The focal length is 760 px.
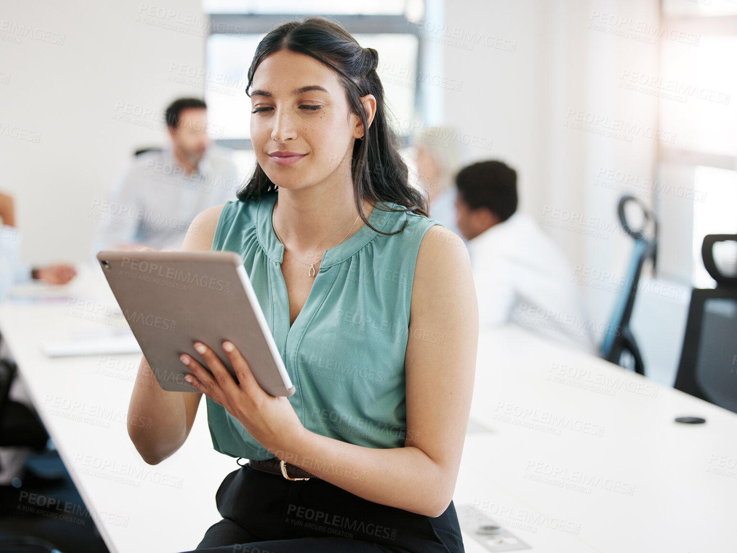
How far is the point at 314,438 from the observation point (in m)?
1.12

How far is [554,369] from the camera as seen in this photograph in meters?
2.35

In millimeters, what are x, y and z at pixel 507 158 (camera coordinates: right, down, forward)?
(1005, -858, 5500)

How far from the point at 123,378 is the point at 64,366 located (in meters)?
0.23

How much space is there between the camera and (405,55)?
218 inches

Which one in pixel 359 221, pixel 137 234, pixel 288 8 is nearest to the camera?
pixel 359 221

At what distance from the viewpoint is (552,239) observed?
213 inches

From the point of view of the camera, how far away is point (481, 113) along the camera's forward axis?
5447mm

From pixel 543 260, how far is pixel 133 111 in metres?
3.05

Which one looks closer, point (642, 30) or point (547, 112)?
point (642, 30)

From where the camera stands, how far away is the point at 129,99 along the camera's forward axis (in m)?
4.89

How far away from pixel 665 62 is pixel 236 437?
160 inches

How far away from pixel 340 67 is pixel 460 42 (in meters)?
4.32

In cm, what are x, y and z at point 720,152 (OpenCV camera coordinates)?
(188, -66, 406)

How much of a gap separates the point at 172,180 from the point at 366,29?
1.92 metres

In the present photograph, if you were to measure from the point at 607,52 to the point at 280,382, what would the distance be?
4283mm

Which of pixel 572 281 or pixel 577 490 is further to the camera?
pixel 572 281

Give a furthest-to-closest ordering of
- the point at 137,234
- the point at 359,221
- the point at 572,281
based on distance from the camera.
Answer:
the point at 137,234
the point at 572,281
the point at 359,221

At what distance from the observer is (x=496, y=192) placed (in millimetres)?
3247

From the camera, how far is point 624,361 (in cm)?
363

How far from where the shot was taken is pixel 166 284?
1019 mm

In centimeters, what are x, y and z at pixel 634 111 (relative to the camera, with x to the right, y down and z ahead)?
(162, -100, 462)
